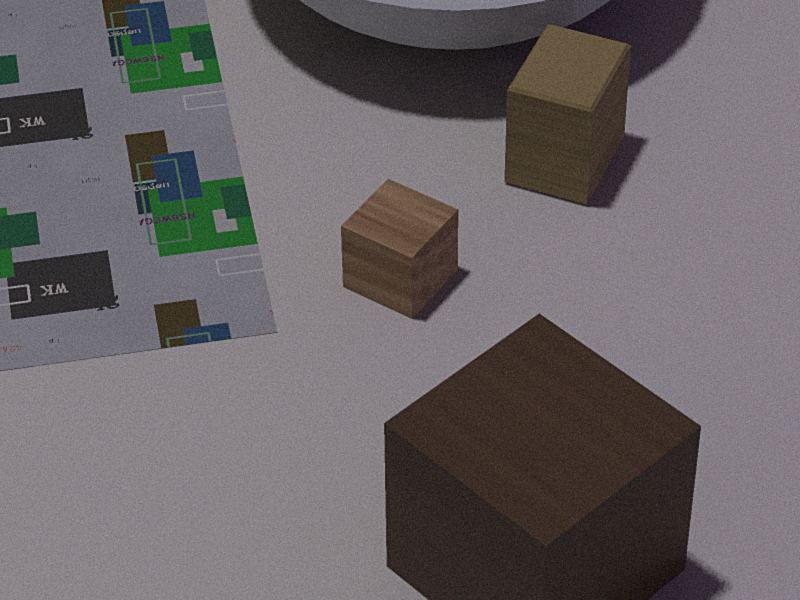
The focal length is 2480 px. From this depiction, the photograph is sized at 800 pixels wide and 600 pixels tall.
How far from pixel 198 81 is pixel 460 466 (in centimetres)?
24.5

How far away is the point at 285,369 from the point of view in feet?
2.40

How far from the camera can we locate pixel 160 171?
2.602 ft

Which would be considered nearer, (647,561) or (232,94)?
(647,561)

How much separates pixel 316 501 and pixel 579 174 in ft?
0.48

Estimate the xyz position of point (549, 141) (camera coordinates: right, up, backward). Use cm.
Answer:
(4.6, 4.9, -76.8)

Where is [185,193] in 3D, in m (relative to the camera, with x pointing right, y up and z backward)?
(-0.068, 0.034, -0.786)

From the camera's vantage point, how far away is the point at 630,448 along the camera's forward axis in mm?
629

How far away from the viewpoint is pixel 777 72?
0.83 m

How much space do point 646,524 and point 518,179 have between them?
174mm

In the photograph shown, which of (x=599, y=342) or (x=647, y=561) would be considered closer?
(x=647, y=561)

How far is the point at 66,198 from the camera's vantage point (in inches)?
30.88

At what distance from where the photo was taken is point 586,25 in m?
0.85

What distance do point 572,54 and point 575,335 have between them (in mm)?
93

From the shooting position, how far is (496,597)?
638 millimetres

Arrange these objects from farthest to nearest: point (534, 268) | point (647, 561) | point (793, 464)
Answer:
1. point (534, 268)
2. point (793, 464)
3. point (647, 561)

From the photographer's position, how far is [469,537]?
0.63 metres
